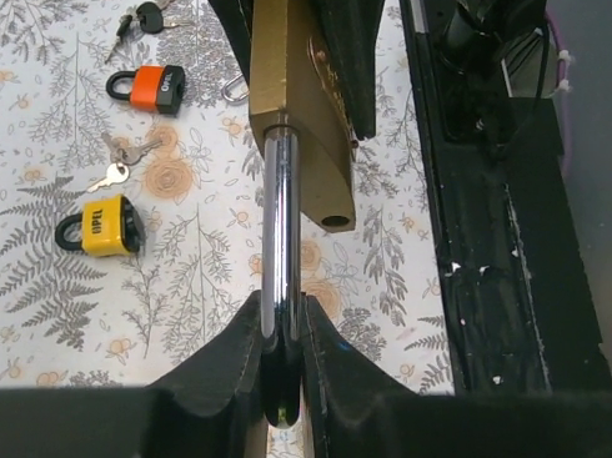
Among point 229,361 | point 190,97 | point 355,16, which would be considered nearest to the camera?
point 229,361

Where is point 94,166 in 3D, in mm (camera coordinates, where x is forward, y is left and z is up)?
(437, 191, 56)

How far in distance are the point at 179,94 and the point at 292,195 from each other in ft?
1.282

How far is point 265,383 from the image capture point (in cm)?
9.8

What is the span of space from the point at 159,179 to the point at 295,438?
9.80 inches

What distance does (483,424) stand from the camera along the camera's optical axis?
3.3 centimetres

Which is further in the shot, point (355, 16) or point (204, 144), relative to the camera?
point (204, 144)

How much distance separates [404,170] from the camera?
45.7 cm

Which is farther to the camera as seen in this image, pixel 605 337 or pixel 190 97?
pixel 190 97

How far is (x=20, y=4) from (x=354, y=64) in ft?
1.690

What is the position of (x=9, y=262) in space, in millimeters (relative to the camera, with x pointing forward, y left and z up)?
(400, 250, -28)

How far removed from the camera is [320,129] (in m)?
0.113

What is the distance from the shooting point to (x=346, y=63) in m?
0.127

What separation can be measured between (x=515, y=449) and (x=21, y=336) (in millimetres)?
430

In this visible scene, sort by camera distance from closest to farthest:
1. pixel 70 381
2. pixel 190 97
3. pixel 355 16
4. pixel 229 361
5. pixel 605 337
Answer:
pixel 229 361 < pixel 355 16 < pixel 70 381 < pixel 605 337 < pixel 190 97

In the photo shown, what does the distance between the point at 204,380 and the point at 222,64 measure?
1.483 ft

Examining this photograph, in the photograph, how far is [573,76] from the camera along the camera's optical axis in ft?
1.685

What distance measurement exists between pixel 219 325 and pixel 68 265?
0.453 feet

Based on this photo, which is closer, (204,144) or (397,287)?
(397,287)

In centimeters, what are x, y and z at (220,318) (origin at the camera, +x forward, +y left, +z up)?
(39.6, 7.0, -7.3)

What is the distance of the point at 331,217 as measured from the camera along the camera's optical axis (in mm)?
147

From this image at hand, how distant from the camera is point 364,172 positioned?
45.4 cm

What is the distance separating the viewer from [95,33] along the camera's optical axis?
0.490 metres
